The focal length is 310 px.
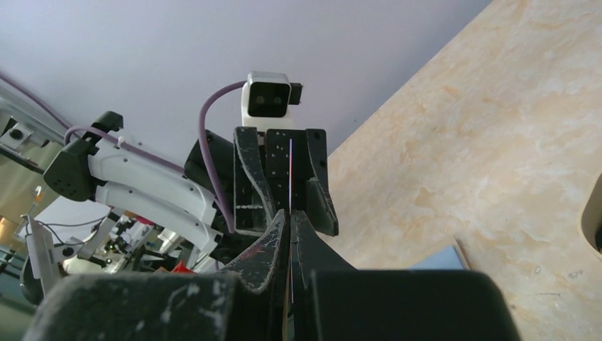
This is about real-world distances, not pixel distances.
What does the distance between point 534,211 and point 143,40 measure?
73.3 cm

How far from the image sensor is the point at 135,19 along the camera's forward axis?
623 millimetres

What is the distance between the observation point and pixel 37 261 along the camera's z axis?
0.561 metres

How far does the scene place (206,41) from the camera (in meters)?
0.650

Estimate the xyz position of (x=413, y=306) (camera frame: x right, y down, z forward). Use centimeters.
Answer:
(1.2, 1.4, 3.2)

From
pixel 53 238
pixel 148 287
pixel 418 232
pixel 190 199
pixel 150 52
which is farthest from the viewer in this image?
pixel 53 238

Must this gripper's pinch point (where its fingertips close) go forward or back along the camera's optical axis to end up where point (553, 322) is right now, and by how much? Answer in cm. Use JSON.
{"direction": "forward", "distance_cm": 8.4}

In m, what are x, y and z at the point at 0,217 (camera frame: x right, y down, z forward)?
(-3.248, 0.479, 3.280)

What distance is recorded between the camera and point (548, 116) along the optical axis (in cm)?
34.1

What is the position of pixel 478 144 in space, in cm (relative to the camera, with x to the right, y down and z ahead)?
(23.1, -3.7, 39.7)

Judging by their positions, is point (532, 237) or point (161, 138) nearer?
point (532, 237)

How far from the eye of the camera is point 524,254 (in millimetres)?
276

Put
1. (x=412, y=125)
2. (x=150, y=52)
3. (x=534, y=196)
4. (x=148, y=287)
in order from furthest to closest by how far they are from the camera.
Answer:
1. (x=150, y=52)
2. (x=412, y=125)
3. (x=534, y=196)
4. (x=148, y=287)

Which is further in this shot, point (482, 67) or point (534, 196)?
point (482, 67)

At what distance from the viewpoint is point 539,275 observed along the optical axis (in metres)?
0.258

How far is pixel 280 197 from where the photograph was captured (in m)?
0.297

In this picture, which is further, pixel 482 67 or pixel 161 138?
pixel 161 138

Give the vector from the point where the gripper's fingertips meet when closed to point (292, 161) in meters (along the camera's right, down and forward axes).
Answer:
(-0.005, -0.031, 0.156)

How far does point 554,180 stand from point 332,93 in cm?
48.9

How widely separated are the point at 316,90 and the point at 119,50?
1.430ft

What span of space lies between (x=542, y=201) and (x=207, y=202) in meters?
0.384

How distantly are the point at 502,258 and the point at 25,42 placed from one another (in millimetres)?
920

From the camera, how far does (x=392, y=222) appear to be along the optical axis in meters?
0.438

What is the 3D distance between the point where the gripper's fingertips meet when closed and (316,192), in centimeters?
11.9

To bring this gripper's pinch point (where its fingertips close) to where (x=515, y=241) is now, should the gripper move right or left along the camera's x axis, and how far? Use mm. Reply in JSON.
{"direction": "right", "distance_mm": 208}

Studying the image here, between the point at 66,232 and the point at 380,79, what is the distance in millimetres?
859

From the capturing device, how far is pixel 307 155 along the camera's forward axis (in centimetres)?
30.2
